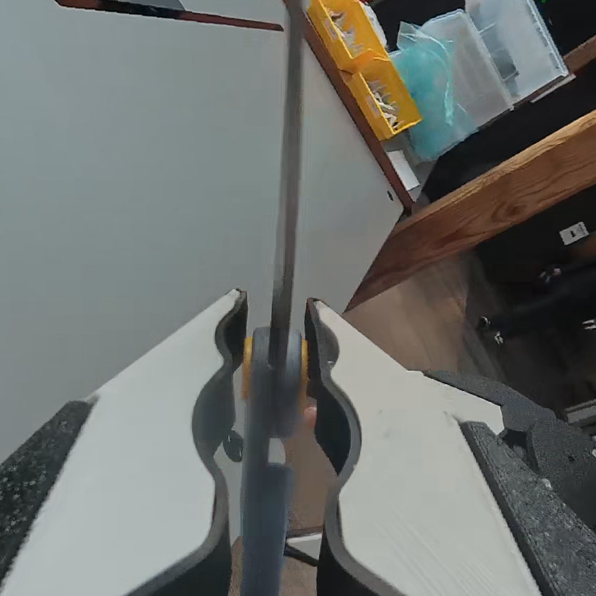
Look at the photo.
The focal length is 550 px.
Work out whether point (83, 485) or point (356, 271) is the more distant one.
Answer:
point (356, 271)
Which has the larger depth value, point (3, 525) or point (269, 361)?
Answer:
point (269, 361)
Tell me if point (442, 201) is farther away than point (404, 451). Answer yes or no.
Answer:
Yes.
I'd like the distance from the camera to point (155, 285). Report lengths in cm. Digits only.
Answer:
58.0
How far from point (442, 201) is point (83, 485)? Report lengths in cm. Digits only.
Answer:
204.8
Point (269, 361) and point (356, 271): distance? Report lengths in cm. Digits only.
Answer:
103.3
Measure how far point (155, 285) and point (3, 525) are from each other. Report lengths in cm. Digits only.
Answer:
52.5
